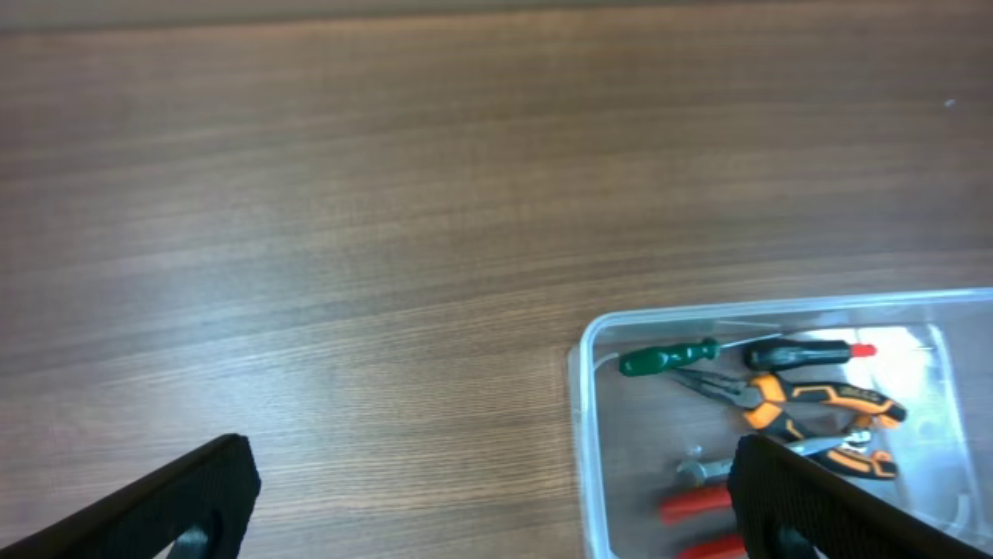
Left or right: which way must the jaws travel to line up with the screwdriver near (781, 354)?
Right.
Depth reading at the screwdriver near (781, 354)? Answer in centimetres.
Approximately 34.9 centimeters.
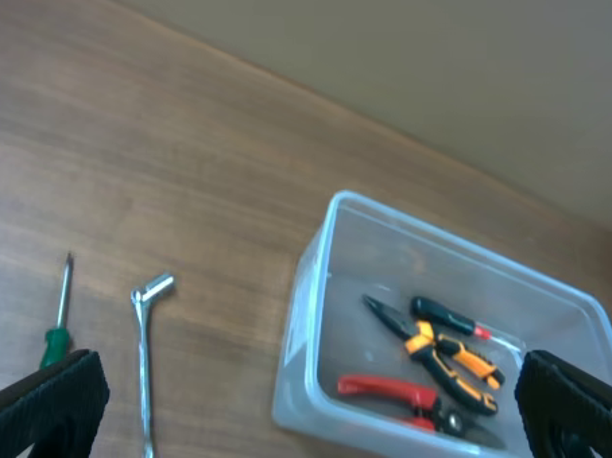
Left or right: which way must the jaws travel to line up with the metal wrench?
Left.
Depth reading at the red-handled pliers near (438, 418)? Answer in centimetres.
Approximately 38.1 centimeters.
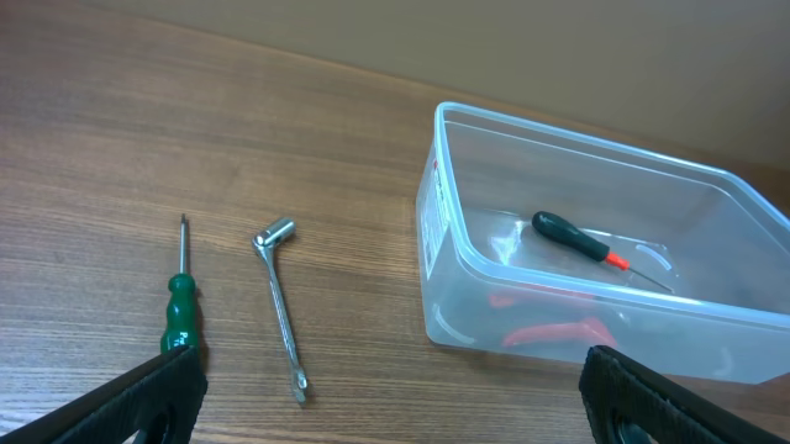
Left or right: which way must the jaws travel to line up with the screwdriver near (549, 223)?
Right.
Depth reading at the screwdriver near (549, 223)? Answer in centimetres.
Approximately 38.7 centimeters.
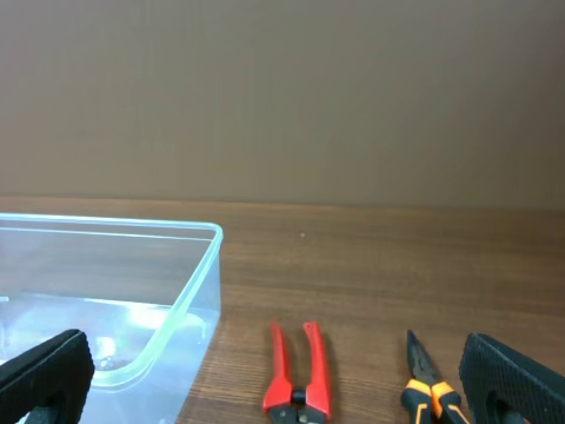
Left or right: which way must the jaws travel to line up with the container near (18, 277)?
Left.
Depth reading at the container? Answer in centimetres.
Approximately 42.3 centimeters.
